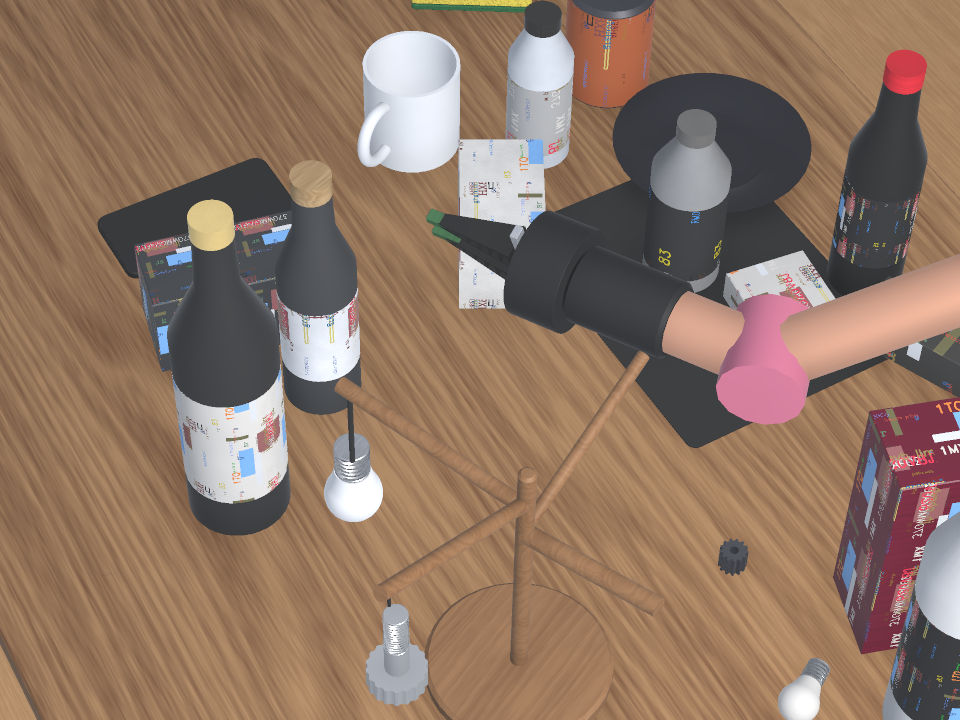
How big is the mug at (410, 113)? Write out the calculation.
Physical size ≈ 11.6 cm
Edge pixels: (406, 171), (416, 31)
Size in pixels = √((416 − 406)² + (171 − 31)²) = 140 px
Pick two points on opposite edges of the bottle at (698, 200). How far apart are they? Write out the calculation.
Physical size ≈ 6.1 cm
Edge pixels: (649, 195), (727, 204)
Size in pixels = √((727 − 649)² + (204 − 195)²) = 79 px
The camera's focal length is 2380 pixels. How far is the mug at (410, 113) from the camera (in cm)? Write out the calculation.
Depth = focal length × physical size / size in pixels = 2380 × 11.6 / 140 = 197.2 cm
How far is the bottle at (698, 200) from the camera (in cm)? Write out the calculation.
Depth = focal length × physical size / size in pixels = 2380 × 6.1 / 79 = 183.8 cm
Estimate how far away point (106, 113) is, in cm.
204.2
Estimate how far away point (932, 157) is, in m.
3.176
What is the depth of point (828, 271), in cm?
192.4
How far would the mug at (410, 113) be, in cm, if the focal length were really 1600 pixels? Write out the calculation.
Depth = focal length × physical size / size in pixels = 1600 × 11.6 / 140 = 132.6 cm
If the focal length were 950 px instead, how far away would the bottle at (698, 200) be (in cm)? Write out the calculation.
Depth = focal length × physical size / size in pixels = 950 × 6.1 / 79 = 73.4 cm
